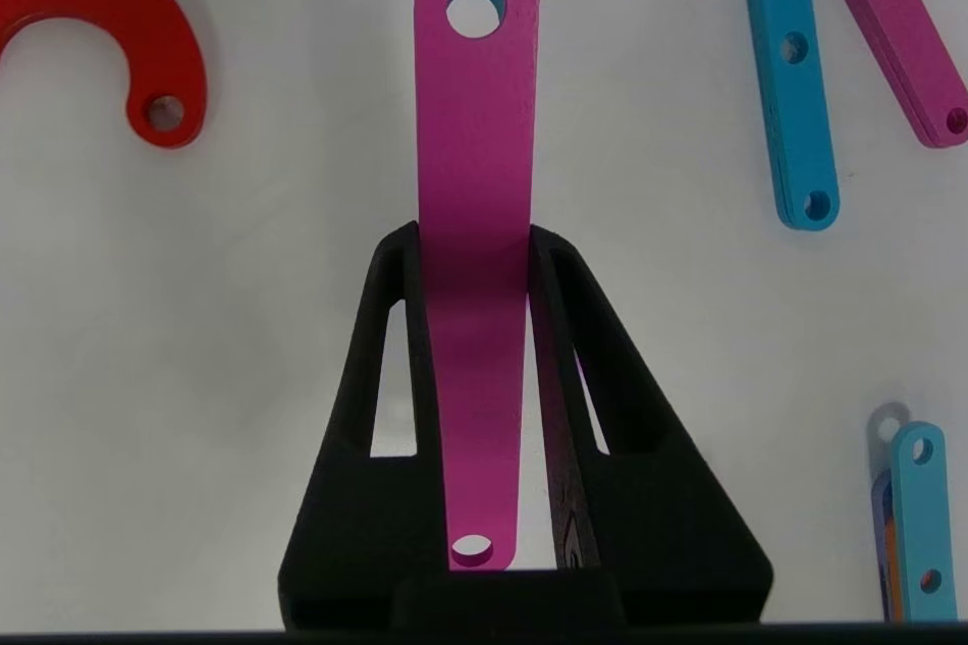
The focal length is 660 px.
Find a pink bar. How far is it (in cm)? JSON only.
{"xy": [939, 83], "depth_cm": 21.7}
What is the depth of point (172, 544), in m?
0.185
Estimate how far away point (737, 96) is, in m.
0.211
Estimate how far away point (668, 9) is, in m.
0.204
